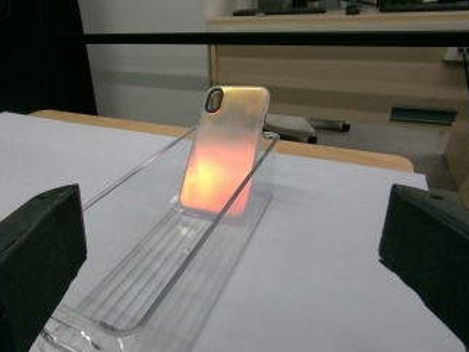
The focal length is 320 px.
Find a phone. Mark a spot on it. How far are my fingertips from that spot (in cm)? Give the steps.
Where the fingertips would meet: at (228, 194), depth ≈ 11.2 cm
Phone: at (223, 151), depth ≈ 33.7 cm
Ahead = object depth - fingertip depth = 33.7 - 11.2 = 22.5 cm
Right of the fingertips ≈ 1.3 cm
Down from the fingertips ≈ -3.1 cm
Distance = √(ahead² + right² + down²) = √(22.5² + 1.3² + (-3.1)²) = 22.7 cm
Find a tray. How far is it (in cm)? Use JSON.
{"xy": [166, 248], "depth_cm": 29.1}
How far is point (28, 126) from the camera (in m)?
0.617
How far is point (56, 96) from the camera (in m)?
1.581
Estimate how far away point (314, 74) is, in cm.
132.3
